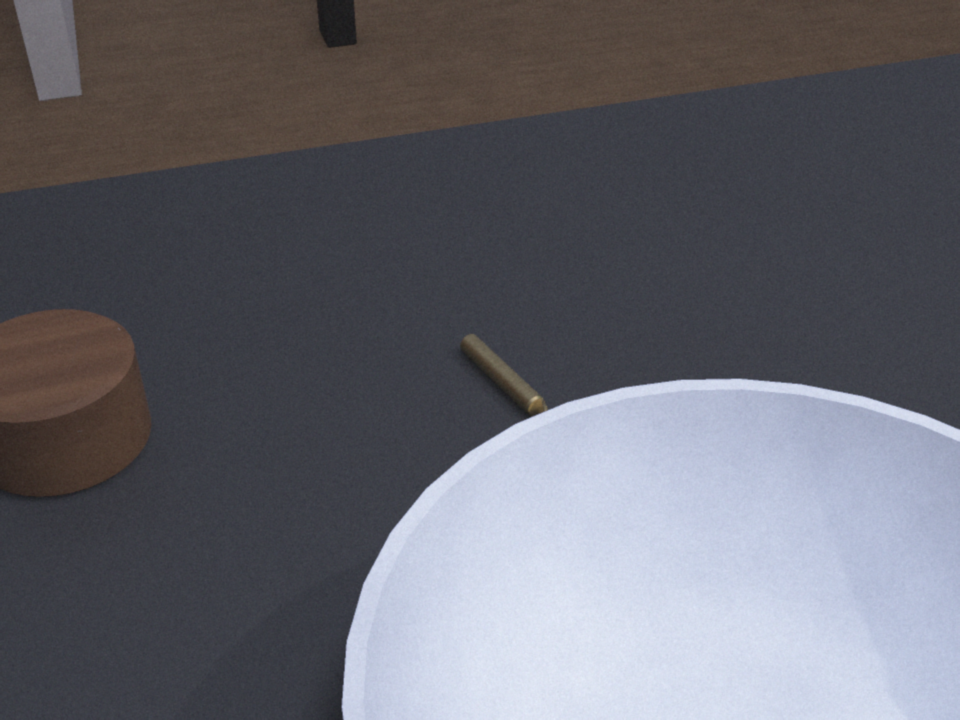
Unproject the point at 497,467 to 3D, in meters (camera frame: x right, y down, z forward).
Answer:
(0.003, 0.019, 0.209)

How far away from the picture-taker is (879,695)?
211mm

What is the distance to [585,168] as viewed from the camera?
370mm

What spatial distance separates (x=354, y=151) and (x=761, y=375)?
15.8cm

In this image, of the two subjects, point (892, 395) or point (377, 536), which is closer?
point (377, 536)

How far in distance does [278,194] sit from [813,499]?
19.9 centimetres

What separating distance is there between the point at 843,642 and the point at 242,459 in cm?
13.4

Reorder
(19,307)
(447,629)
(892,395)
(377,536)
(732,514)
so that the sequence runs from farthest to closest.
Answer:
1. (19,307)
2. (892,395)
3. (377,536)
4. (732,514)
5. (447,629)

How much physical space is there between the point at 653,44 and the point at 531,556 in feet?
7.344

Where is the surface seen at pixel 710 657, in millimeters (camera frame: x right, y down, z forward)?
(43, 55, 218)

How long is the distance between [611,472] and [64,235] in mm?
195

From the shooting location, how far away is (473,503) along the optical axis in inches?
8.12

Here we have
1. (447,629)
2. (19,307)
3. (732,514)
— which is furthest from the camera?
(19,307)

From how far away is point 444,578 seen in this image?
201 mm

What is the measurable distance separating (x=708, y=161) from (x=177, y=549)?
213mm

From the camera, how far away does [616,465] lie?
22.3cm

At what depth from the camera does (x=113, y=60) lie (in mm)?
2275

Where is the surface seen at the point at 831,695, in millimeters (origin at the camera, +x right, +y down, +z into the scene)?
(63, 60, 212)

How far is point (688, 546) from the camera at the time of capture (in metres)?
0.226

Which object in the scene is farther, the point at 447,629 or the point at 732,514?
the point at 732,514

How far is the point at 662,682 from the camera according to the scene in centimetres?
21.4

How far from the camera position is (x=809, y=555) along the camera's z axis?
0.224 m
